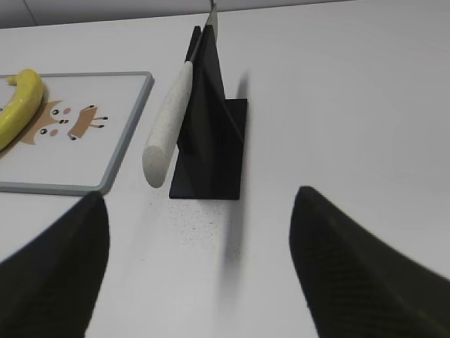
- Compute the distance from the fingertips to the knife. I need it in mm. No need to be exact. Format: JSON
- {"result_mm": 177}
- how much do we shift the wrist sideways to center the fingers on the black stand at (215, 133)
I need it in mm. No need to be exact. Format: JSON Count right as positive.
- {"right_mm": 22}
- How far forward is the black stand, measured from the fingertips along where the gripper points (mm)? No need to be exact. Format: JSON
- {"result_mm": 292}
